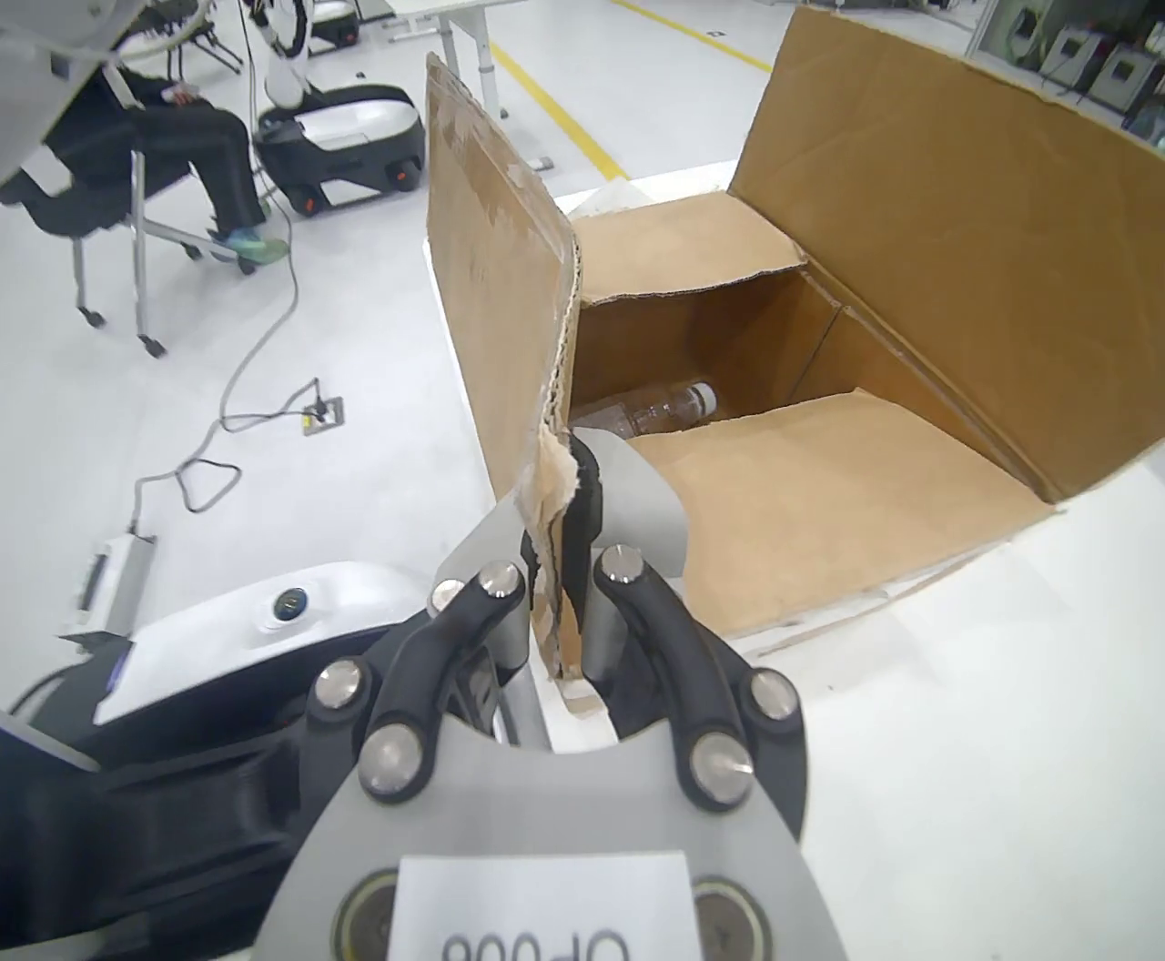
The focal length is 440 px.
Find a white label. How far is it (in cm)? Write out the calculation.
Location: (604, 905)
Edges: (394, 906), (693, 906)
Span in pixels = 693 - 394 = 299 px
Real span ≈ 3.3 cm
Depth = focal length · real span / span in pixels = 440 · 3.3 / 299 = 4.9 cm
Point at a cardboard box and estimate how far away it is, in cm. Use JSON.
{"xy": [948, 355], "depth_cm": 21.0}
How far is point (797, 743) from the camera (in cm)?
6.3
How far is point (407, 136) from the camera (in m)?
1.75
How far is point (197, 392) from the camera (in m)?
1.35
